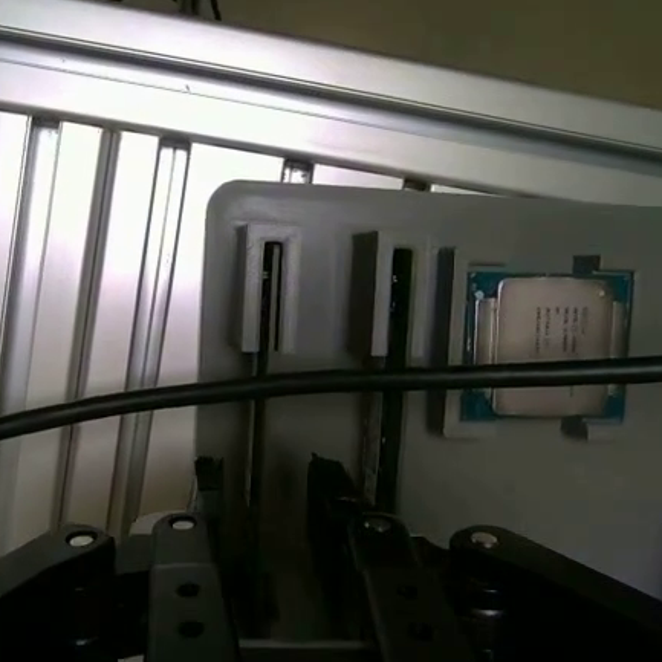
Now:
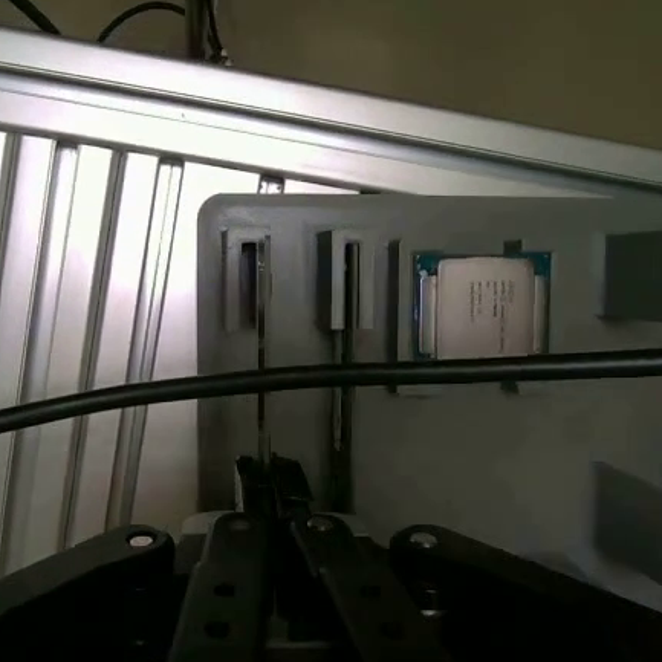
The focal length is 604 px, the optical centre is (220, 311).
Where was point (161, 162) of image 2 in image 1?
[162, 144]
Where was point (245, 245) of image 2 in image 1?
[269, 244]
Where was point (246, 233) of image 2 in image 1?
[270, 230]
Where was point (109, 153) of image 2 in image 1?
[98, 132]
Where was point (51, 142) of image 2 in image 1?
[25, 119]
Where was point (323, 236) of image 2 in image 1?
[360, 239]
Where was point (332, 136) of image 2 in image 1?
[371, 112]
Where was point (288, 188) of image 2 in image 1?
[317, 177]
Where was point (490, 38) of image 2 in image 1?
[487, 31]
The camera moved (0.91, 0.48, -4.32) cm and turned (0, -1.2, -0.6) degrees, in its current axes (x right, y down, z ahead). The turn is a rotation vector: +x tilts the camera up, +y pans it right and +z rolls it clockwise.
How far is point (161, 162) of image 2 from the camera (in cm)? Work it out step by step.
Same point in image 1: (162, 144)
Lens distortion: small
Without the rotation = (162, 144) rotated by (0, 1.2, 0.6) degrees = (176, 144)
Disparity in y = 144 - 162 = -18 px
Pixels from centre = 144 - 311 = -167 px
Depth = (focal length * move down - pixels from centre * move ahead) / disparity = (604 * 0.48 - (-167) * (-4.32)) / (-18) = (289.92 - 721.44) / (-18) = -431.52 / (-18) = 24.0 cm
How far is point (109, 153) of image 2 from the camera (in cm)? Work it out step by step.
Same point in image 1: (98, 132)
Lens distortion: small
Without the rotation = (98, 132) rotated by (0, 1.2, 0.6) degrees = (113, 132)
Disparity in y = 132 - 153 = -21 px
Pixels from centre = 132 - 311 = -179 px
Depth = (focal length * move down - pixels from centre * move ahead) / disparity = (604 * 0.48 - (-179) * (-4.32)) / (-21) = (289.92 - 773.28) / (-21) = -483.36 / (-21) = 23.0 cm
